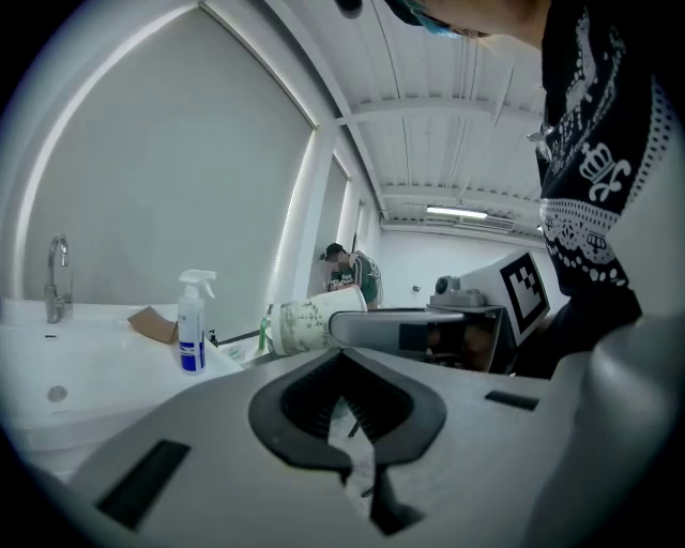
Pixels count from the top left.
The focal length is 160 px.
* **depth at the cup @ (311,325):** 0.13 metres
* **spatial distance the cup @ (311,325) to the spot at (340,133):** 2.29 metres
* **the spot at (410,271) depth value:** 3.83 metres
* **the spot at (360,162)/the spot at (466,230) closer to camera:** the spot at (360,162)
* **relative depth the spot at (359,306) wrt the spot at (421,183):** -2.56 metres
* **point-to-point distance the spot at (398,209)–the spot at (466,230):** 1.70 metres
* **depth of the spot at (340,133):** 1.62 metres
